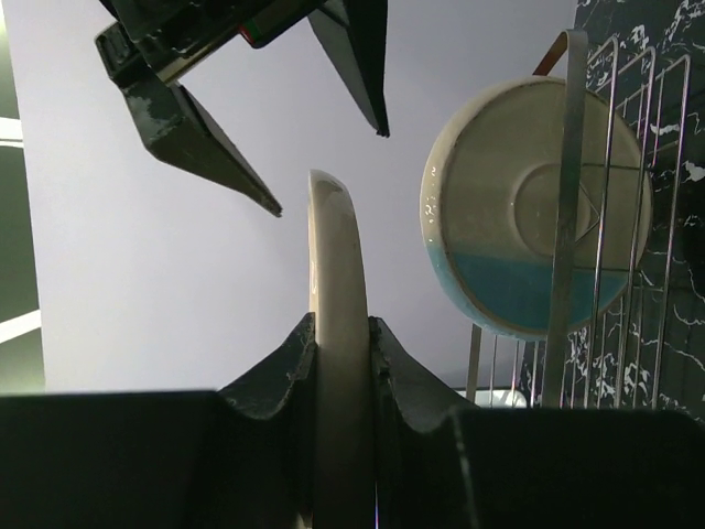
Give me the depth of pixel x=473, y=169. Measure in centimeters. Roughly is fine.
It's 31 centimeters away.

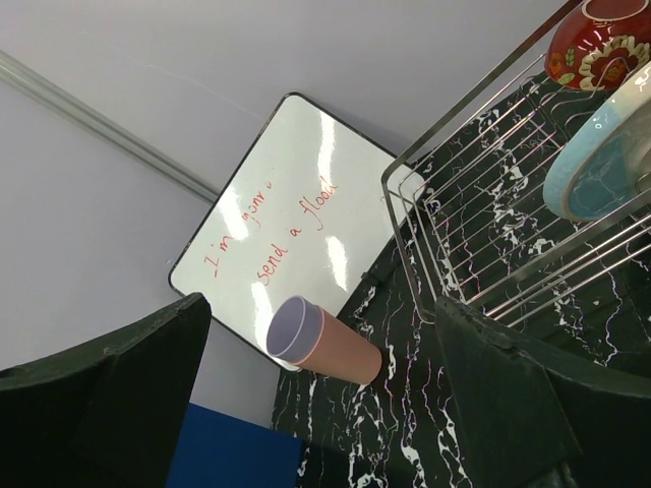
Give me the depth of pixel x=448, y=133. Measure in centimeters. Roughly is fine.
It's 73 centimeters away.

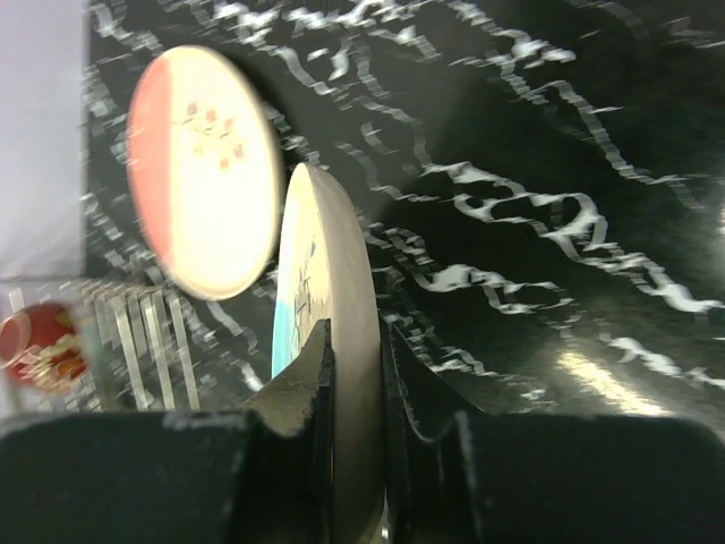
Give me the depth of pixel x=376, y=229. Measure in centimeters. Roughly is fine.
It's 29 centimeters away.

